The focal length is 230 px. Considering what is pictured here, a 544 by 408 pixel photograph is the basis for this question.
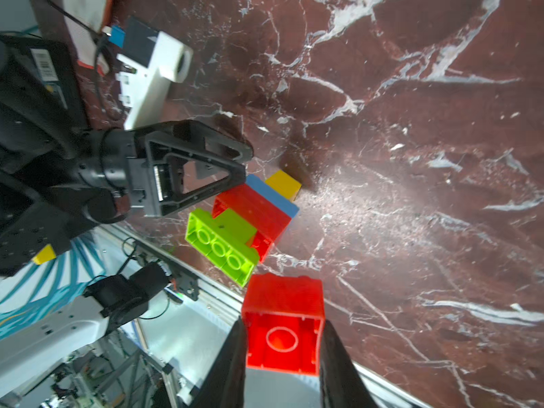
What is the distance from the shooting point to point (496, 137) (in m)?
0.168

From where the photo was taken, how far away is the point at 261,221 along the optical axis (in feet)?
0.666

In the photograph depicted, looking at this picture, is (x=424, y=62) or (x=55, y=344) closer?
(x=424, y=62)

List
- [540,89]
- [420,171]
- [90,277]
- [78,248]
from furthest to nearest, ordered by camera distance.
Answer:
1. [90,277]
2. [78,248]
3. [420,171]
4. [540,89]

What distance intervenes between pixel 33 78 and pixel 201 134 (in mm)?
138

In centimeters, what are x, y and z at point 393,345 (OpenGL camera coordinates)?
(16.2, -17.6, -30.1)

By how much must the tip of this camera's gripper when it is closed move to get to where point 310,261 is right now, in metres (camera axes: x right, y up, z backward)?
(0.049, -0.024, -0.219)

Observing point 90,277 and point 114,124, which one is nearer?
point 114,124

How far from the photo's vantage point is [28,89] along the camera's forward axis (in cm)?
17.0

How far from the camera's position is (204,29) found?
0.837 feet

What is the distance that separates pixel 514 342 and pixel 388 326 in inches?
4.65

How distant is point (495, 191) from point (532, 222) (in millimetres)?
36

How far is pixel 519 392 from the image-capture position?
0.240m

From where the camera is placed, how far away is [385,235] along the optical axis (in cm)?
24.5

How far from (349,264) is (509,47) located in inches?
8.94

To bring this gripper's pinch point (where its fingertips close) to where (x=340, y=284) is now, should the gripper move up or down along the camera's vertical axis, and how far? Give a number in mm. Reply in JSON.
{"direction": "down", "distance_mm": 51}

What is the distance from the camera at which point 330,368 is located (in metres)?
0.072

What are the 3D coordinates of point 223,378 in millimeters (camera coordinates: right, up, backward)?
(-14, -47, -67)

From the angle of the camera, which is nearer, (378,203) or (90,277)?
(378,203)

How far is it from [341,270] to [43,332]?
426mm

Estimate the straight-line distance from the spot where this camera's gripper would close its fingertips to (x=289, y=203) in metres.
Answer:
0.142

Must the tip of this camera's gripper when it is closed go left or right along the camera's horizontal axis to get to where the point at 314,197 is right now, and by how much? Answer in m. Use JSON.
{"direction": "right", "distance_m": 0.046}

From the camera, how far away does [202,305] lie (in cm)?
52.1

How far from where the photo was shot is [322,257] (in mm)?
301

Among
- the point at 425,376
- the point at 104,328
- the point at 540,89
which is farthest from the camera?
the point at 104,328

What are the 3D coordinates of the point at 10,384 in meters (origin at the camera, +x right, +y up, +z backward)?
(-0.328, -0.211, -0.306)

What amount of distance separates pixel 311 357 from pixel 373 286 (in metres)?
0.221
